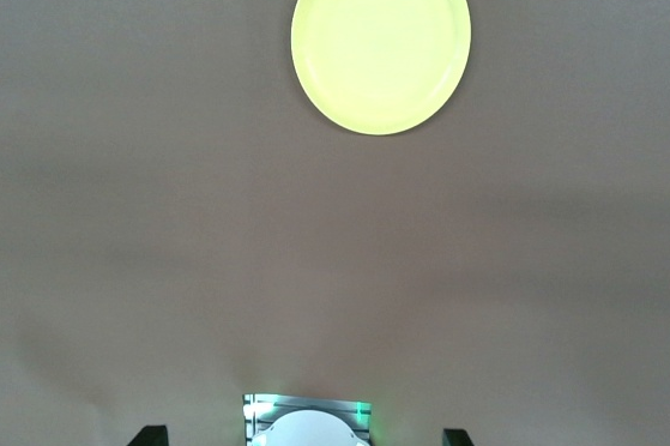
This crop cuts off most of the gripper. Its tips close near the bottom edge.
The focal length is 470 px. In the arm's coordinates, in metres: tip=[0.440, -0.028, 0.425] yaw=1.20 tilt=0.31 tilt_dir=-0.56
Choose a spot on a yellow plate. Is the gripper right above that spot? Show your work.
Yellow plate: pixel (379, 47)
Where the gripper would land: (348, 176)
Gap right in the picture ≈ 0.032 m
Gap up in the picture ≈ 0.139 m
Picture right, in the arm's axes = (cos(yaw), sin(yaw)) = (cos(1.20), sin(1.20)) = (0.362, 0.932)
Picture up, in the arm's axes = (-sin(yaw), cos(yaw)) = (-0.932, 0.362)
Move = gap right · picture right + gap up · picture up = 0.032 · (0.362, 0.932) + 0.139 · (-0.932, 0.362) = (-0.118, 0.080) m
Target = tip + move = (0.440, -0.028) + (-0.118, 0.080) = (0.322, 0.052) m
Length of the move = √((-0.118)² + 0.080²) = 0.143 m
Lined up (within 0.02 m)? 0.143 ≥ 0.02, so no
